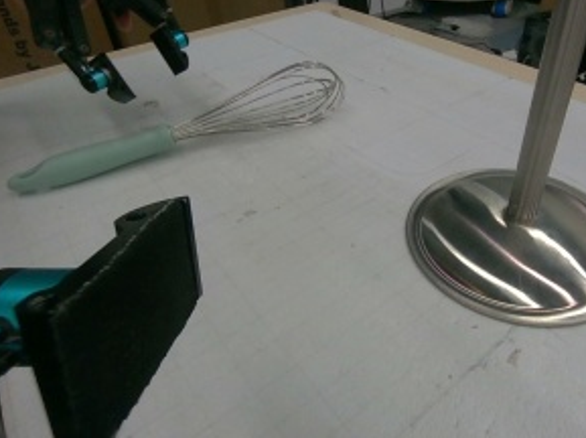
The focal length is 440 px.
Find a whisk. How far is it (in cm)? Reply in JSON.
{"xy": [183, 128], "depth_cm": 41.2}
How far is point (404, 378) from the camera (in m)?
0.217
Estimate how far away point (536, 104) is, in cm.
23.8
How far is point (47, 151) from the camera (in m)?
0.410
